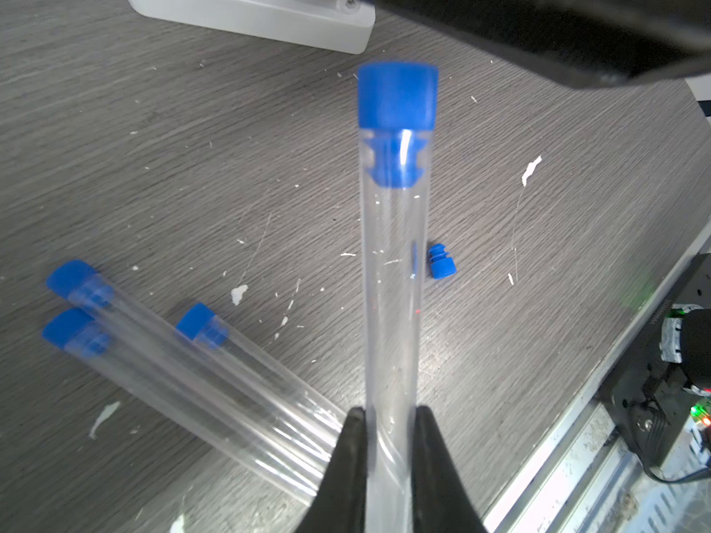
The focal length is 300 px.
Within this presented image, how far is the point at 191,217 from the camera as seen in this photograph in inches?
6.69

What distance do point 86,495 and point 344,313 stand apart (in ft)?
0.448

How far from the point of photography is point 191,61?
0.180m

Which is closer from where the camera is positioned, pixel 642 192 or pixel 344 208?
pixel 344 208

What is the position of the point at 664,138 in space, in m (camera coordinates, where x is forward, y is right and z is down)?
(0.295, 0.340, -0.132)

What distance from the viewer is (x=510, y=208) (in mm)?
226

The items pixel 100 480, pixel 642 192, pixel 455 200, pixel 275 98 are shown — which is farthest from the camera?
pixel 642 192

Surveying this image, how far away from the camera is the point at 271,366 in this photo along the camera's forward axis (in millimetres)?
169

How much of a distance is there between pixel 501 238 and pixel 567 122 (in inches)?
5.53

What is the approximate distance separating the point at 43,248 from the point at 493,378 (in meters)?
0.261

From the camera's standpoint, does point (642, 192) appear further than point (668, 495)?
Yes

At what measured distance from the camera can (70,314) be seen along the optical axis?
0.472ft

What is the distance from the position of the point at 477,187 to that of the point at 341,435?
19.7cm

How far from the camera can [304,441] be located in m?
0.168

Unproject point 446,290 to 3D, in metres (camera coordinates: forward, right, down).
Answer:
(0.203, 0.064, 0.015)

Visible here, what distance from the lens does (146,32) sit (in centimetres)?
17.7

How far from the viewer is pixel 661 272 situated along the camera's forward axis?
262 mm

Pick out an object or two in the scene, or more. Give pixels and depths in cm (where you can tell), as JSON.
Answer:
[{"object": "clear test tube", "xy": [391, 295]}, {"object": "metal rail", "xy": [596, 453], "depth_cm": 21.4}]
